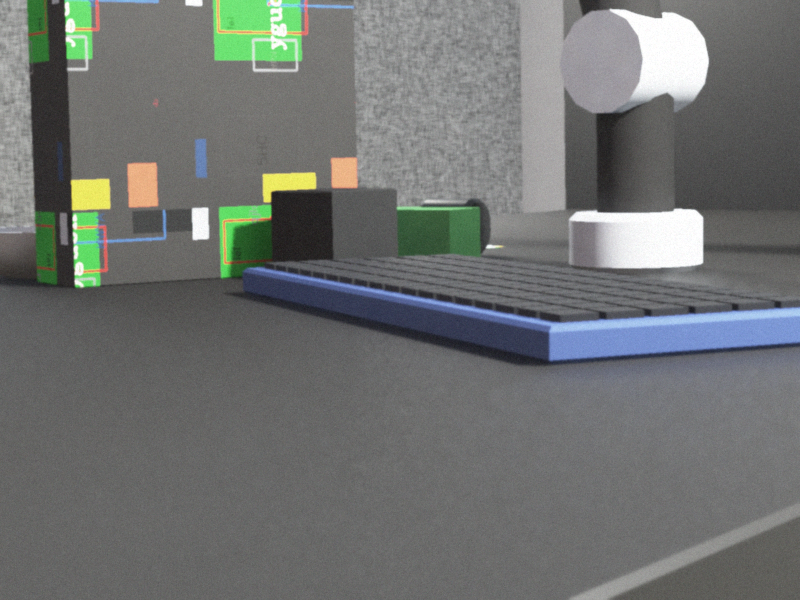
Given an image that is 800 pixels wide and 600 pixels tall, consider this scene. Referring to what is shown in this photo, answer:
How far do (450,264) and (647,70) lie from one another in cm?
20.0

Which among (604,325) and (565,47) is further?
(565,47)

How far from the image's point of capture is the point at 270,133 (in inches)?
42.93

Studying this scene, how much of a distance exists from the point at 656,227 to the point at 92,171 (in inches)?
12.93

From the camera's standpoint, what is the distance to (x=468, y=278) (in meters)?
0.825

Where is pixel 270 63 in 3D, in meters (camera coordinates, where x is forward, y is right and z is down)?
(1.087, -0.079, -0.144)

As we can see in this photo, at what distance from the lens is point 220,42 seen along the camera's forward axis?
1068 millimetres

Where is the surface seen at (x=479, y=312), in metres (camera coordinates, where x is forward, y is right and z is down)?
(0.694, 0.031, 0.005)

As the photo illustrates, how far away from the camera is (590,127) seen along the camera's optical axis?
198.9 centimetres

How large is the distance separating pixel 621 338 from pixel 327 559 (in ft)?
1.034

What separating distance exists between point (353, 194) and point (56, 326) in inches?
10.55

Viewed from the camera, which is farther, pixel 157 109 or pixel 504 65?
pixel 504 65

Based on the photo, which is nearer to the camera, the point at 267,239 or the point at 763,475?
the point at 763,475

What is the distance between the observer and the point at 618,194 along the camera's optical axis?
3.487 feet

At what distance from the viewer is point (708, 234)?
1.449 meters

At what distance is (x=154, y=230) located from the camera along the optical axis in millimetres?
1052

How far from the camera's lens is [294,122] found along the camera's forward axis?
1099 millimetres
